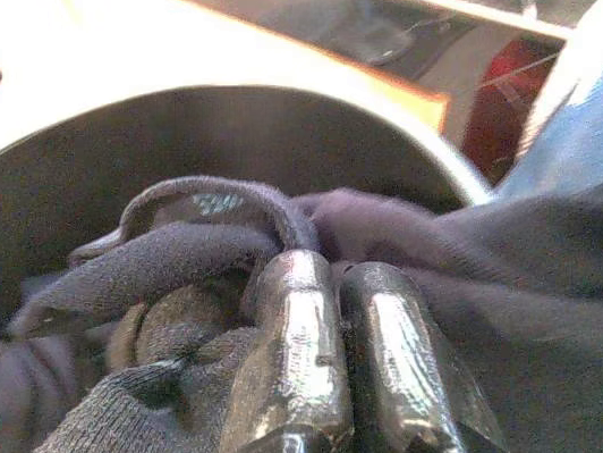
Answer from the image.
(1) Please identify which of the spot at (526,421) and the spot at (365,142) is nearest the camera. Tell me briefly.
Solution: The spot at (526,421), by the look of it.
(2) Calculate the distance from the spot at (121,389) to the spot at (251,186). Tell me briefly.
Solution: Best guess: 5.9 centimeters.
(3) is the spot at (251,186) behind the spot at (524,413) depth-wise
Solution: yes
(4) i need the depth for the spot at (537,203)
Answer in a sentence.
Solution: The spot at (537,203) sits about 9.5 centimeters away.
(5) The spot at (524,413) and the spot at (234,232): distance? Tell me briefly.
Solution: roughly 7.3 centimeters
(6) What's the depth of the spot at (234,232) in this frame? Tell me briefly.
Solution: Close to 11.6 centimeters.
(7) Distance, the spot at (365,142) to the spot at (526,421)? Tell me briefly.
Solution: Around 17.9 centimeters, point to point.
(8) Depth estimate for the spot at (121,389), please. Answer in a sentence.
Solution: It's roughly 9.8 centimeters from the lens.
